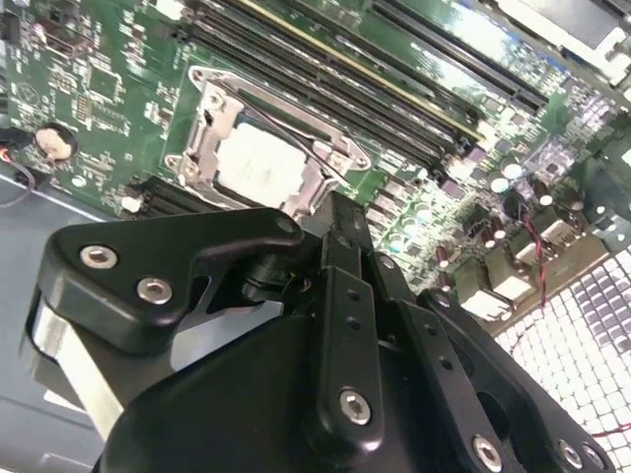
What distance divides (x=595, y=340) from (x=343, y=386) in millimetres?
175

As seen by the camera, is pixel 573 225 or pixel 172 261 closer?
pixel 172 261

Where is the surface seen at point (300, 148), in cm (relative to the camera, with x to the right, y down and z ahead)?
(-0.7, -4.5, 20.5)

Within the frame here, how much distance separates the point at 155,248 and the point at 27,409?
0.156m

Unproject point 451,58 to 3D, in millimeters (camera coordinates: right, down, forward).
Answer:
(59, -76, 167)

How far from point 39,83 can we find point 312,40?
0.153 meters

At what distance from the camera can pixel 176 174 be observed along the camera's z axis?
234 millimetres

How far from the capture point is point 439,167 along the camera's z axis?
0.198 meters

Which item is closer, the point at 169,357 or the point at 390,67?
the point at 169,357

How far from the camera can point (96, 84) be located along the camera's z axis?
0.676ft

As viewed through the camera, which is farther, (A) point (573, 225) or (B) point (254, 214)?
(A) point (573, 225)

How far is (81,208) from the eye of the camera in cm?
25.7

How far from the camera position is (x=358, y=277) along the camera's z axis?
0.349 feet

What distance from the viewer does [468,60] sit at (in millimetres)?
166

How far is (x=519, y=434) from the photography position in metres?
0.086

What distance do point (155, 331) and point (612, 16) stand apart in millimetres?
131

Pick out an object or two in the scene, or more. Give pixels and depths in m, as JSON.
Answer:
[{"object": "cpu", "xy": [257, 163], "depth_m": 0.213}]

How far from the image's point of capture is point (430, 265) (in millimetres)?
251
